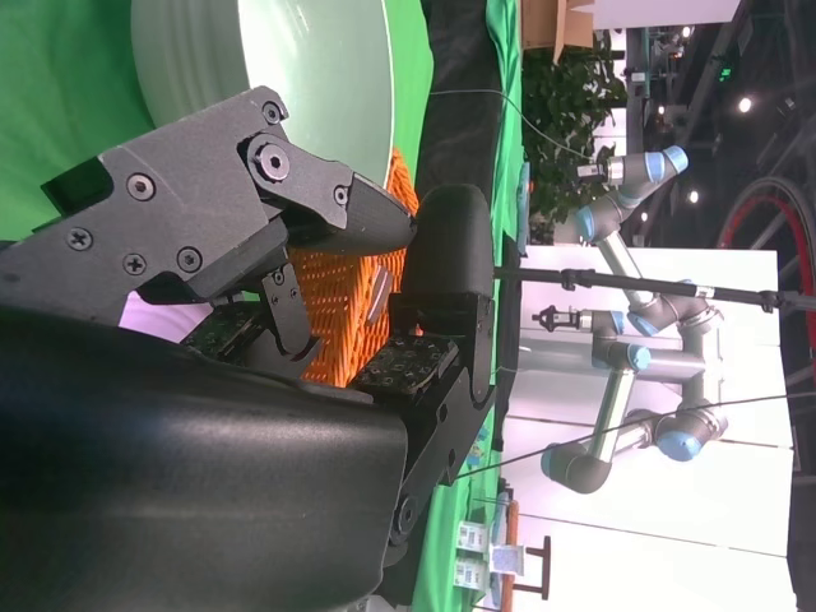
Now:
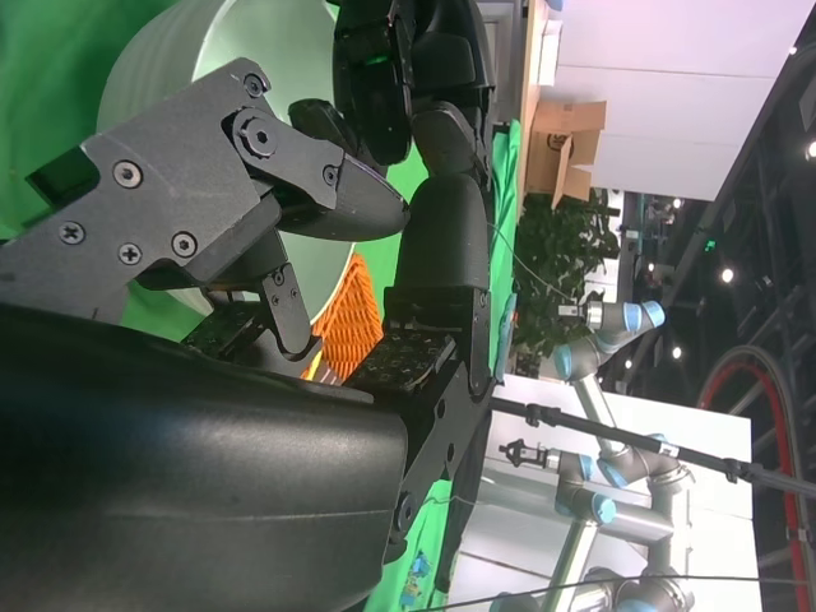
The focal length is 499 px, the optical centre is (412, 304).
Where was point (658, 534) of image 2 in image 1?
[691, 372]
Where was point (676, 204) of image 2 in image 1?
[685, 33]
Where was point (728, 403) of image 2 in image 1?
[749, 238]
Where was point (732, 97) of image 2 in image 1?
out of view
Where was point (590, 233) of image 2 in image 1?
[595, 84]
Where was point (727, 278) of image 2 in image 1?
[744, 108]
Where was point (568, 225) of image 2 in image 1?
[569, 78]
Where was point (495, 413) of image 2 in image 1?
[525, 284]
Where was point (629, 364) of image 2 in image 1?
[645, 216]
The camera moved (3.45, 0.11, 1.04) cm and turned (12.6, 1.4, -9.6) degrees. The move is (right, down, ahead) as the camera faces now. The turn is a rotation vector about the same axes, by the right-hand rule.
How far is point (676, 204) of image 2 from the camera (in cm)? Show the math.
In image 1: (685, 33)
Lens distortion: small
Corrected for the turn = (685, 33) rotated by (-12.6, -1.4, 9.6) degrees = (678, 206)
Disparity in x = 678 - 676 = 2 px, too small to triangulate
Estimated depth ≈ 563.9 cm
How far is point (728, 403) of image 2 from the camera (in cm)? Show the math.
In image 1: (749, 238)
Lens distortion: small
Corrected for the turn = (749, 238) rotated by (-12.6, -1.4, 9.6) degrees = (731, 404)
Disparity in x = 731 - 728 = 3 px, too small to triangulate
Estimated depth ≈ 512.9 cm
